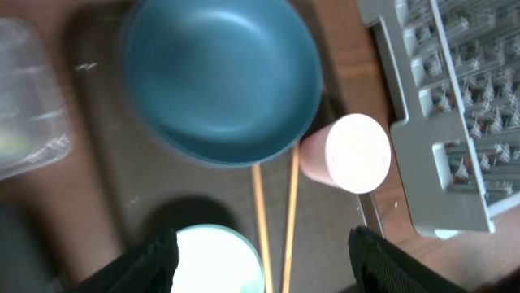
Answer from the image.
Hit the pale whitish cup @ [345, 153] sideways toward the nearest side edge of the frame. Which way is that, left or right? right
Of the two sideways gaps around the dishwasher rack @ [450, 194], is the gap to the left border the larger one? yes
